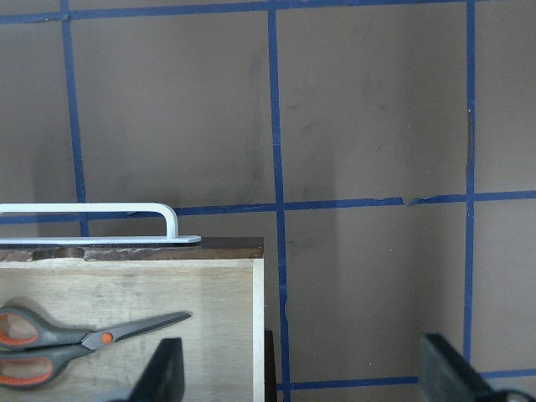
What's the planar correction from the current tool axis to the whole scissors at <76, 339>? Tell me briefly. It's 0.195 metres to the left and 0.091 metres down.
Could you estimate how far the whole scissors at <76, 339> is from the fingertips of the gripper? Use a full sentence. The distance separating the whole scissors at <76, 339> from the fingertips is 0.293 metres.
